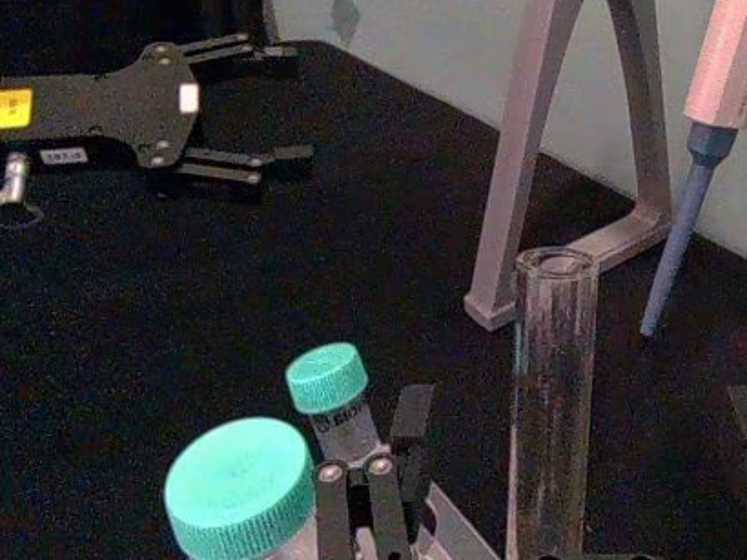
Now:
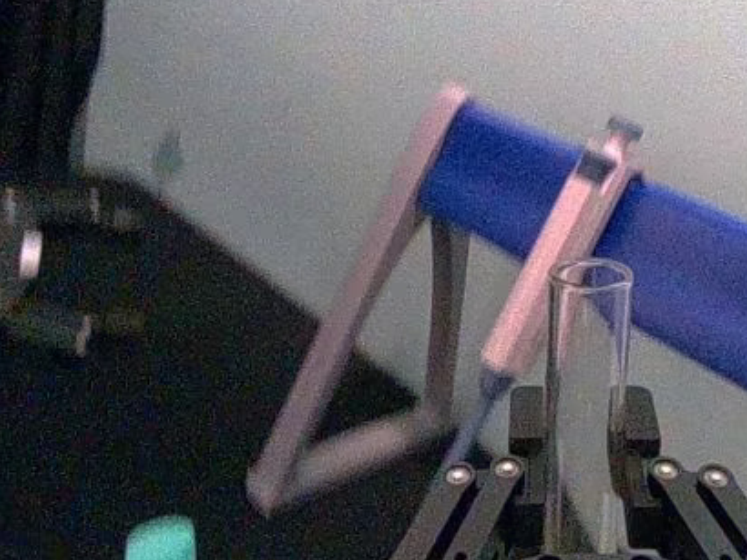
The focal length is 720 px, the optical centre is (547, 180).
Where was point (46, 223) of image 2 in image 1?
[201, 65]
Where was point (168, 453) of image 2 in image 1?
[385, 282]
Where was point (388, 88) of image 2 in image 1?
out of view
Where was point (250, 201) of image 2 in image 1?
[426, 33]
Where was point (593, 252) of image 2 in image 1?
out of view
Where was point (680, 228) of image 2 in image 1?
out of view
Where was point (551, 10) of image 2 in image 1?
out of view
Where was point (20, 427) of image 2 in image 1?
[251, 272]
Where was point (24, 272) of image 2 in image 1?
[185, 113]
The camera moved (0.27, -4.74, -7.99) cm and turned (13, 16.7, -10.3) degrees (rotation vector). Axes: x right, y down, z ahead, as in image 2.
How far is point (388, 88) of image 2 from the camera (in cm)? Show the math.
In image 1: out of view, so can't triangulate
Depth by eye ≈ 62.1 cm
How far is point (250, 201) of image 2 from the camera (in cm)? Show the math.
In image 1: (426, 33)
Lens distortion: small
Without the rotation = (426, 33) rotated by (-13, -16.7, 10.3) degrees = (215, 153)
Parallax in y = 153 − 201 = -48 px
Pixels from centre = 153 − 180 = -27 px
Depth = (focal length × move down − pixels from centre × move ahead) / parallax = (720 × (-4.74) − (-27) × (-7.99)) / (-48) = (-3412.8 − 215.73) / (-48) = -3628.53 / (-48) = 75.6 cm
